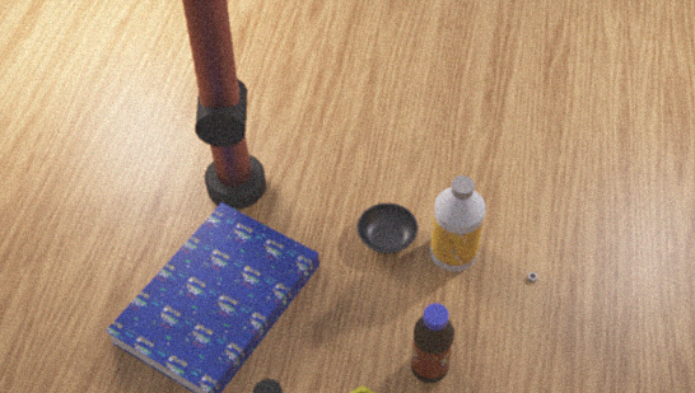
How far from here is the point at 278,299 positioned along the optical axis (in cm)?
116.9

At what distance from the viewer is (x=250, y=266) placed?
1.202 m

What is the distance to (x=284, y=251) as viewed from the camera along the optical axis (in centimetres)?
121.6

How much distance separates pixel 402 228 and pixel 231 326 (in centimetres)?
29.2

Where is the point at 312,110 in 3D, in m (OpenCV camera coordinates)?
(-0.057, -0.142, 1.425)

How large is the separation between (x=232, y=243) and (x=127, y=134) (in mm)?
304

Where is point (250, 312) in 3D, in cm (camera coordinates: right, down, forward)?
(-12.9, 15.4, 115.8)

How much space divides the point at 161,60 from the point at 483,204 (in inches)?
25.73

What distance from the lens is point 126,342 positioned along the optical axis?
1135 millimetres

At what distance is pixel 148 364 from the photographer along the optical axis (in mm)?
1151

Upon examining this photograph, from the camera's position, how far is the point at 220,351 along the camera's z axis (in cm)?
112.4

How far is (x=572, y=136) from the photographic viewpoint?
138.0 centimetres

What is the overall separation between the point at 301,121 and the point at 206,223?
0.260 meters

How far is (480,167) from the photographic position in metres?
1.345
